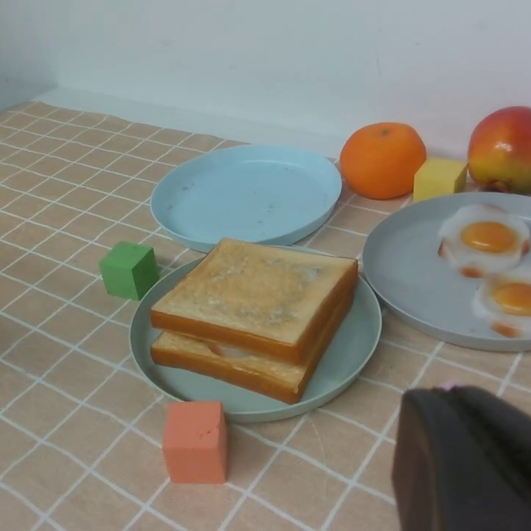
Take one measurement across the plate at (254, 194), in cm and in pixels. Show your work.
Real span: about 18.6 cm
Edges: (150, 205), (341, 188)
Span in pixels = sqrt((341 - 150)^2 + (205 - 188)^2) = 192 px
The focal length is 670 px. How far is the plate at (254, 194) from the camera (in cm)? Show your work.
Distance from the camera = focal length * real span / span in pixels = 670 * 18.6 / 192 = 64.9 cm
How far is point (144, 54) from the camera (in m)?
0.87
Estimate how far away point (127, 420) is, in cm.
46.6
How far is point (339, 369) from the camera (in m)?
0.47
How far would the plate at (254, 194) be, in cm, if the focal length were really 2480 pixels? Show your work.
Distance from the camera = focal length * real span / span in pixels = 2480 * 18.6 / 192 = 240.2 cm
